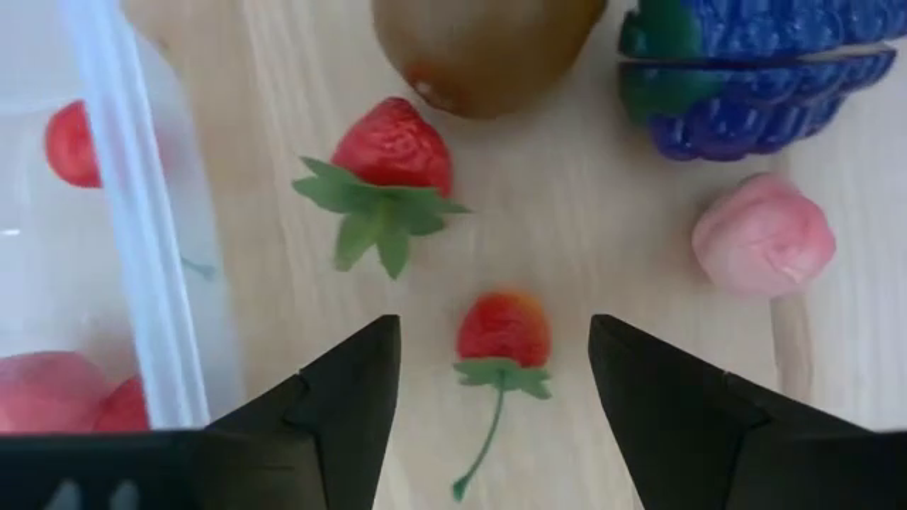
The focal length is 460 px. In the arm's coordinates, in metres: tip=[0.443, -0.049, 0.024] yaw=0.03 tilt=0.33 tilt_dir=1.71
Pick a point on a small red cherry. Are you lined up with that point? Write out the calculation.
Small red cherry: pixel (505, 329)
Going straight down, the gripper lands at: (497, 330)
Gap right in the picture: about 0.002 m
Gap up in the picture: about 0.000 m
Picture right, in the arm's axes = (cos(yaw), sin(yaw)) = (cos(0.03), sin(0.03)) = (1.000, 0.030)
Picture up, in the arm's axes = (-sin(yaw), cos(yaw)) = (-0.030, 1.000)
Move = gap right * picture right + gap up * picture up = 0.002 * (1.000, 0.030) + 0.000 * (-0.030, 1.000) = (0.002, 0.000) m
Target = tip + move = (0.443, -0.049) + (0.002, 0.000) = (0.445, -0.049) m
Length of the move = sqrt(0.002^2 + 0.000^2) = 0.002 m
Lined up (within 0.02 m)? 0.002 < 0.02, so yes
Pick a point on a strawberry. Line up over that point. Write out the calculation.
Strawberry: pixel (390, 160)
Going straight down, the gripper lands at: (497, 330)
Gap right in the picture: about -0.026 m
Gap up in the picture: about 0.042 m
Picture right, in the arm's axes = (cos(yaw), sin(yaw)) = (cos(0.03), sin(0.03)) = (1.000, 0.030)
Picture up, in the arm's axes = (-sin(yaw), cos(yaw)) = (-0.030, 1.000)
Move = gap right * picture right + gap up * picture up = -0.026 * (1.000, 0.030) + 0.042 * (-0.030, 1.000) = (-0.027, 0.041) m
Target = tip + move = (0.443, -0.049) + (-0.027, 0.041) = (0.416, -0.008) m
Length of the move = sqrt((-0.027)^2 + 0.041^2) = 0.049 m
Lined up before the move (within 0.02 m)? 0.049 >= 0.02, so no
